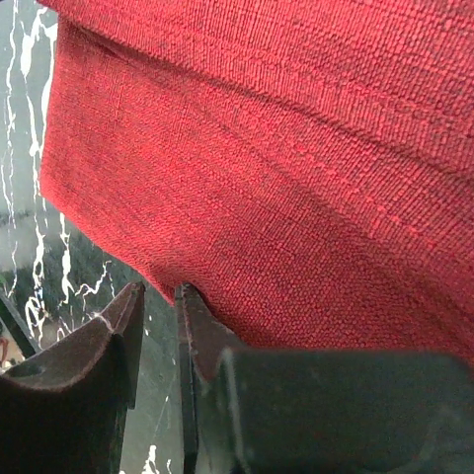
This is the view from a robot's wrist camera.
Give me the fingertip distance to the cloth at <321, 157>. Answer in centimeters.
About 7.5 cm

